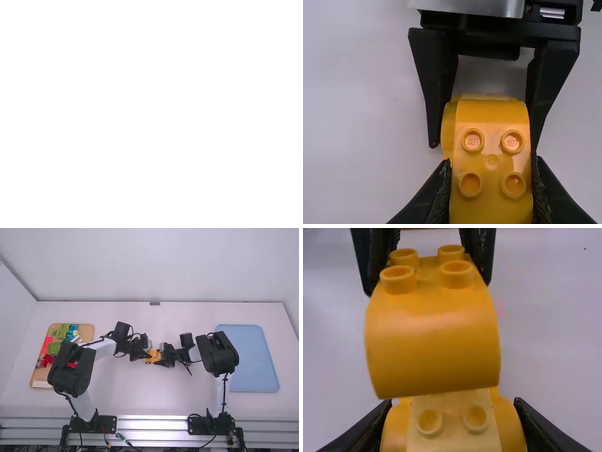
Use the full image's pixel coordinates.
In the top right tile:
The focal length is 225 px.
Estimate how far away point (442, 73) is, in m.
0.144
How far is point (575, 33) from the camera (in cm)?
12.6
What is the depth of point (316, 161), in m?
0.163
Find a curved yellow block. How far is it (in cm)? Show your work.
Position in the image: (491, 198)
Endpoints: (450, 162), (530, 159)
Span in the image = sqrt((530 - 450)^2 + (162 - 159)^2) = 80 px
True span ≈ 3.3 cm
Depth = focal length * true span / span in the image = 225 * 3.3 / 80 = 9.3 cm
